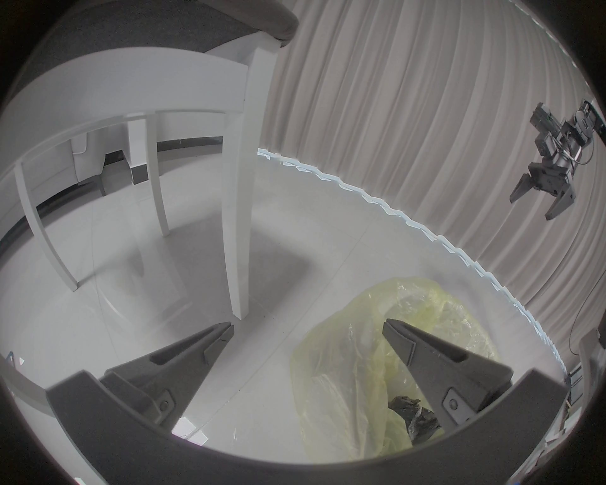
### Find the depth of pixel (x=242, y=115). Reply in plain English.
The range from the camera to pixel (x=242, y=115) is 10.5cm.

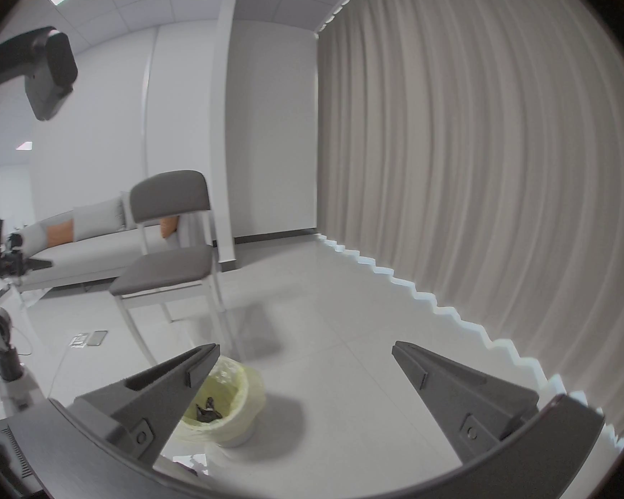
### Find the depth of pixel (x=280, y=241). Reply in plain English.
The range from the camera to pixel (x=280, y=241) is 228.9cm.

